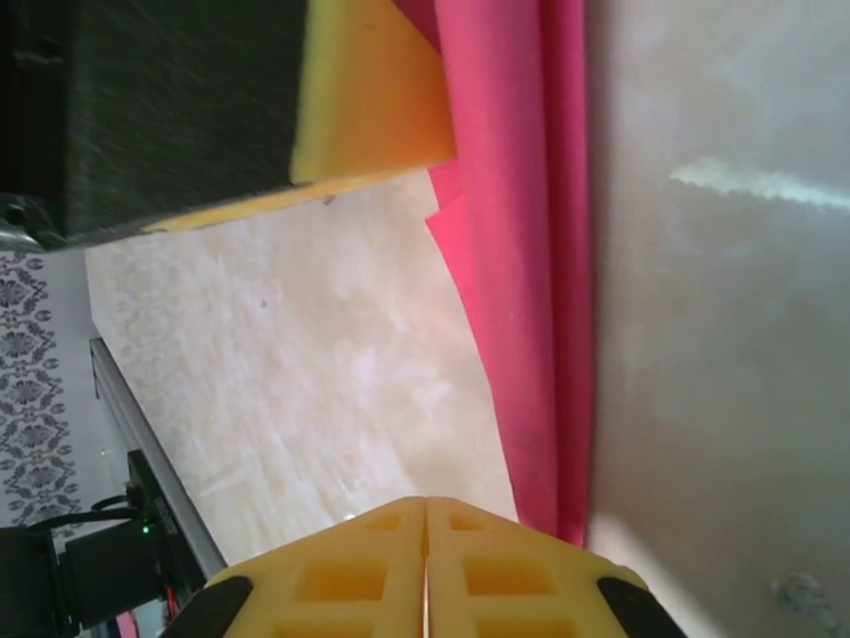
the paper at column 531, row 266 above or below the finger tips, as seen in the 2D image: Above.
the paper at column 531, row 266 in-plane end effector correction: 1.7 centimeters right and 4.3 centimeters up.
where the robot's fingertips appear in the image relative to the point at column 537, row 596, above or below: Above.
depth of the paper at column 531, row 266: 8.7 centimeters.
